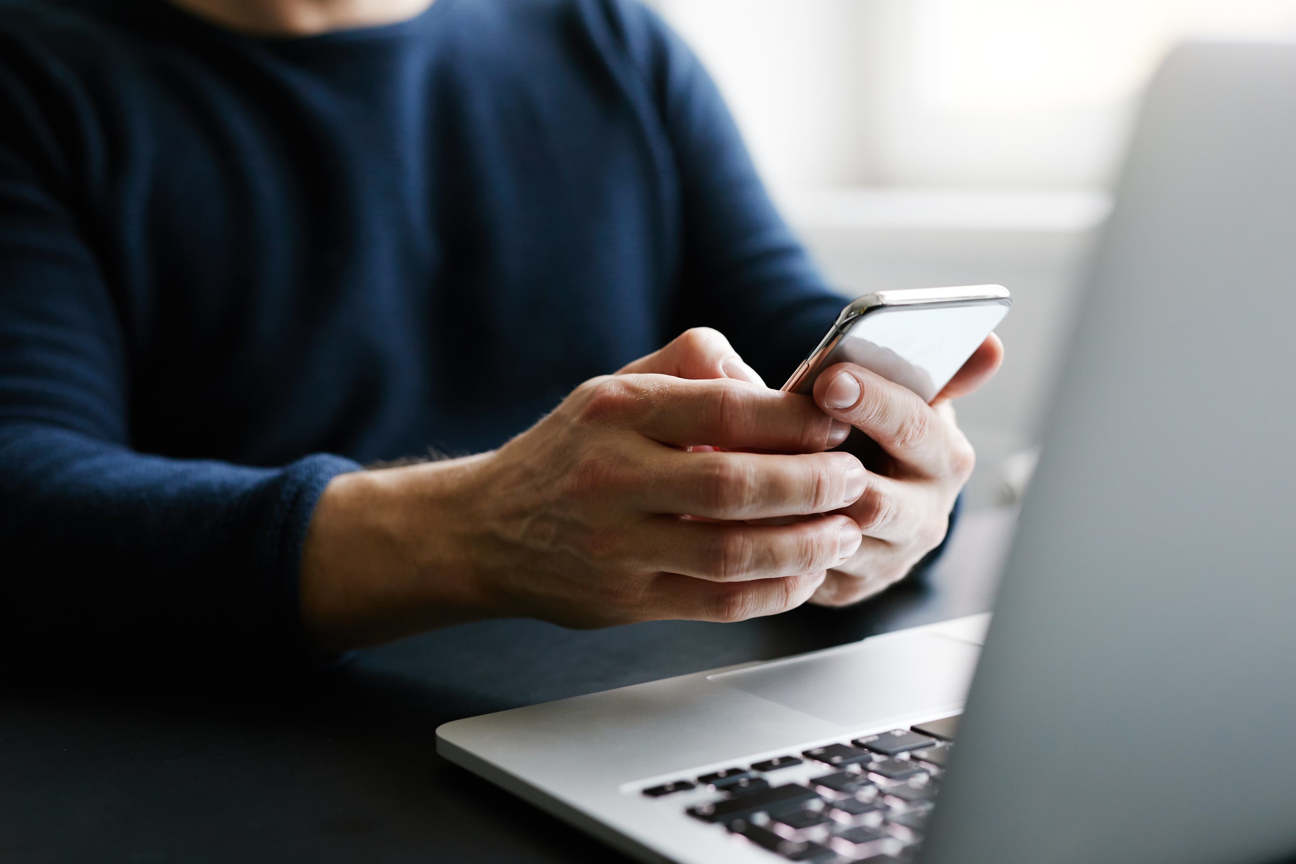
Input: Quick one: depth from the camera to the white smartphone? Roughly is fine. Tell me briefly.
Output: About 63 centimeters from the camera.
